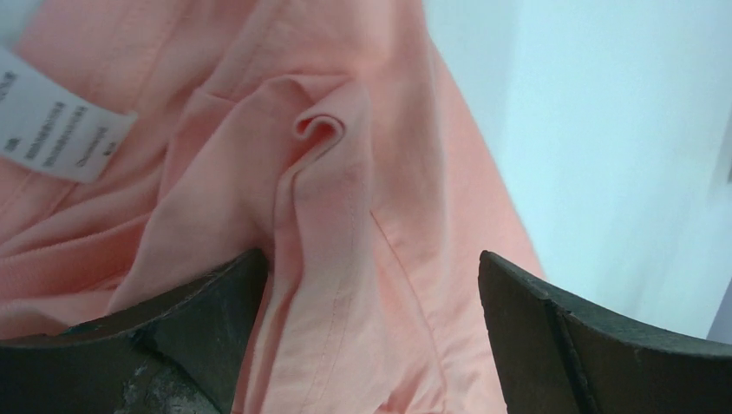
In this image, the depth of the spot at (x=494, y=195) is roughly 203 mm.
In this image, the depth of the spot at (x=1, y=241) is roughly 108 mm.
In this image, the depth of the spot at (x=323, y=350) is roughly 148 mm.
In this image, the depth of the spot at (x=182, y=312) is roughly 85 mm.
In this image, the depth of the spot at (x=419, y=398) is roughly 205 mm.
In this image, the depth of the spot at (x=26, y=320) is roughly 109 mm.
